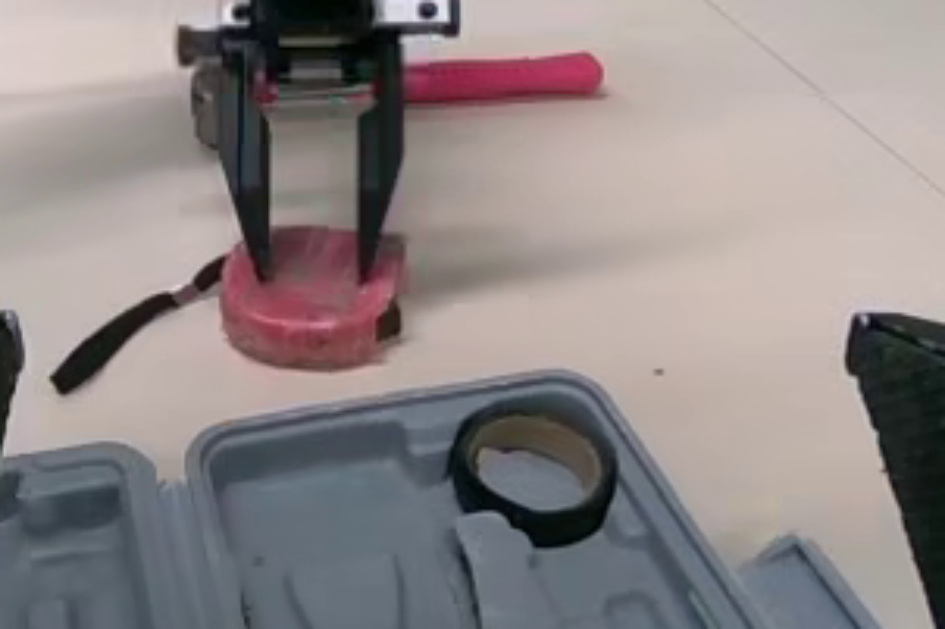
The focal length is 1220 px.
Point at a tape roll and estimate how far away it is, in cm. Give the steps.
Position in the image: (505, 430)
Endpoints: (458, 435), (609, 511)
Apparent size = sqrt((609 - 458)^2 + (511 - 435)^2) = 169 px
Physical size ≈ 4.3 cm
Depth = focal length * physical size / apparent size = 1220 * 4.3 / 169 = 31.0 cm
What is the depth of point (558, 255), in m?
0.413
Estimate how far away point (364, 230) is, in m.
0.390
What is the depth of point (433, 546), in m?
0.303
